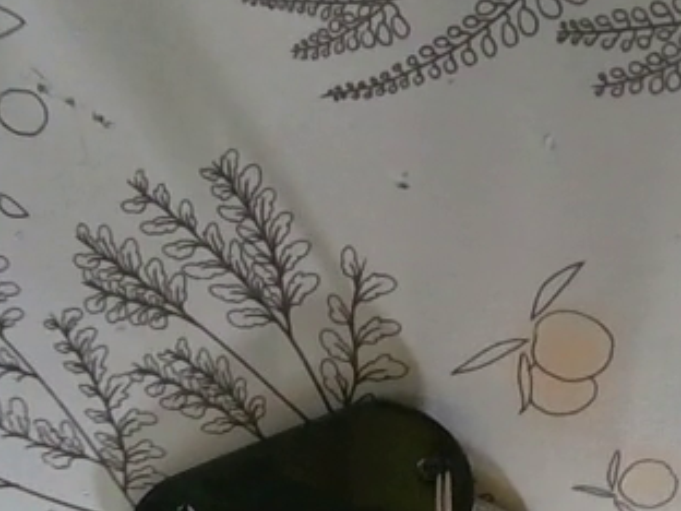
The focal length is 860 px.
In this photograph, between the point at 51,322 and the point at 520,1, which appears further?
the point at 51,322

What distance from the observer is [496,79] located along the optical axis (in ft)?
0.295

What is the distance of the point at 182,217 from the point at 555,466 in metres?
0.054

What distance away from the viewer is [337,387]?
104 mm

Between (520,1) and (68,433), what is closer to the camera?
(520,1)

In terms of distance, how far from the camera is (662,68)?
87 millimetres

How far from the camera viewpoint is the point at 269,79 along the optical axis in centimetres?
9.4

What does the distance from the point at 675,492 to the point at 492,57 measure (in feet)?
0.184

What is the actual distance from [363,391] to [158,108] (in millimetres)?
41

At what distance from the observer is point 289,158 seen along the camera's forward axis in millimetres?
96

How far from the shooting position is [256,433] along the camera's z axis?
0.108m

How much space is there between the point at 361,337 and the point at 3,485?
55mm

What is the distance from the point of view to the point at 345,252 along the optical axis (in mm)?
98

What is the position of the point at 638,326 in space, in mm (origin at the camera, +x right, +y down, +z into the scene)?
(34, 8, 96)

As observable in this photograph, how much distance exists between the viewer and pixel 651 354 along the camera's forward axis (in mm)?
96

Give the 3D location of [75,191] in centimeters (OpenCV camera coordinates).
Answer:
(-3.1, -0.8, 10.2)

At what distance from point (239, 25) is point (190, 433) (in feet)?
0.168

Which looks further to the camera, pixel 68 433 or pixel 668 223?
pixel 68 433

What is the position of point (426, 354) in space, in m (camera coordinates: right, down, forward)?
(0.010, 0.012, 0.101)

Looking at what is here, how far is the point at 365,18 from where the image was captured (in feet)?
0.296
